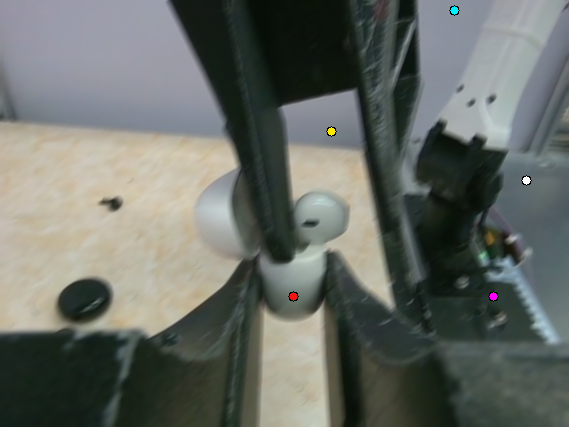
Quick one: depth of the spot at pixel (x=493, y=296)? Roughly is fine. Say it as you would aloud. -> forty-four centimetres
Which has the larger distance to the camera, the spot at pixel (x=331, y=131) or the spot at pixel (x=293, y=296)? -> the spot at pixel (x=331, y=131)
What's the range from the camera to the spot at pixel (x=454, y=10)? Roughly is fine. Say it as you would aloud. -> sixty-five centimetres
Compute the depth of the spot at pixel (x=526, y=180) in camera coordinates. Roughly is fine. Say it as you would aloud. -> sixty-eight centimetres
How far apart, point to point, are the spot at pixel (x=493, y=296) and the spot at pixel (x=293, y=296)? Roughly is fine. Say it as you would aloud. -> forty centimetres
